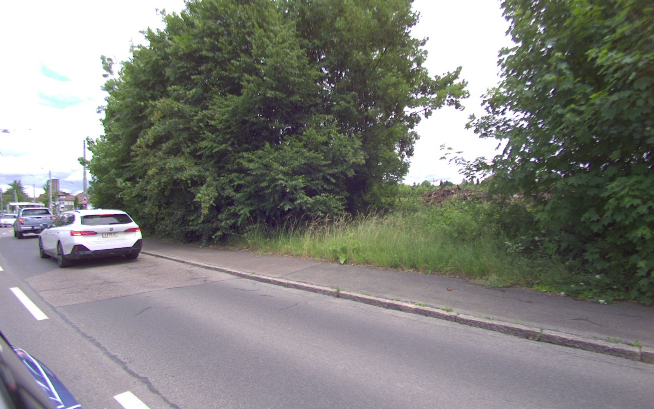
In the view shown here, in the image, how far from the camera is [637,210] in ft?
14.7

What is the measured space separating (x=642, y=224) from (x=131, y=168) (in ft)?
55.7

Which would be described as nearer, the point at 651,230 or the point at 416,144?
the point at 651,230

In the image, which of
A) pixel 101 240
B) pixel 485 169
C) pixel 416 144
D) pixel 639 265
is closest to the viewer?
pixel 639 265

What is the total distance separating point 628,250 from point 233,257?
27.6ft

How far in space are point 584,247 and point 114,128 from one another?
20594mm

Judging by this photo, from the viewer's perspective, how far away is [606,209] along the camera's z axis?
515cm

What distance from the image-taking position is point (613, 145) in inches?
241

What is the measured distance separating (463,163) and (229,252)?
7.15 metres

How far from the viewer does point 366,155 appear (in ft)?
41.4

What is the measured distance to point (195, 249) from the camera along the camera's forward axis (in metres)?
11.7

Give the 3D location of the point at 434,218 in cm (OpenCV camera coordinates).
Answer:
(352, 44, 1145)

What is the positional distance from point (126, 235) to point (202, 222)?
3.24 meters

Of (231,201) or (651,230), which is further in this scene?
(231,201)

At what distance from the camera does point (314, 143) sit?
37.0 ft

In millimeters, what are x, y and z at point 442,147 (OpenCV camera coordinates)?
(2412, -1143, 7287)

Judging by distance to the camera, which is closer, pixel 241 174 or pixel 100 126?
pixel 241 174

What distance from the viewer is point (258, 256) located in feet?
32.0

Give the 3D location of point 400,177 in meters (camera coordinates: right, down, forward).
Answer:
(2.86, -1.03, 13.60)

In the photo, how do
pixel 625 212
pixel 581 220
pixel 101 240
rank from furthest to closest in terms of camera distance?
pixel 101 240, pixel 581 220, pixel 625 212

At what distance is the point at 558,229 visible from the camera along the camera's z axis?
601 cm

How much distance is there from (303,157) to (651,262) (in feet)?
26.7

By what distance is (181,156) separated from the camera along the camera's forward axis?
12146mm
